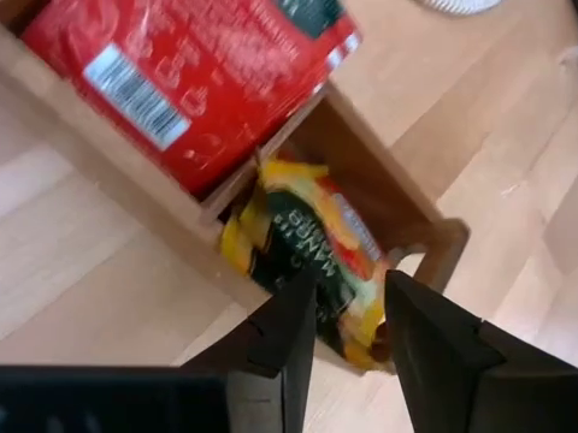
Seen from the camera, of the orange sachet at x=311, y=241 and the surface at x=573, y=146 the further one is the surface at x=573, y=146.
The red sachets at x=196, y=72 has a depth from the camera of 121 mm.
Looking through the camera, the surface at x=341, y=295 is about 130 mm away.
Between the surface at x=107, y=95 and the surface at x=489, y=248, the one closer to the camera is the surface at x=107, y=95.
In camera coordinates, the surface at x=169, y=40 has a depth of 116 mm.
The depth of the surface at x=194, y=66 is 120 mm.
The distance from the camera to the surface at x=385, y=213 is 177 mm.
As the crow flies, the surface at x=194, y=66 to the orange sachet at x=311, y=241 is 65 mm.
